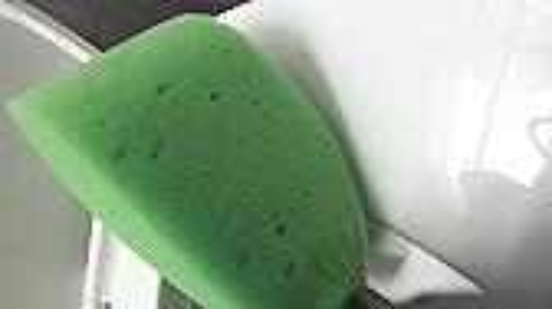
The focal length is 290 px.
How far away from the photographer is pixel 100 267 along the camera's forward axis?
0.255 meters

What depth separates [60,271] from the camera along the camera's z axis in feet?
0.880

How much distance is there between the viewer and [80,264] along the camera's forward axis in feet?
0.896
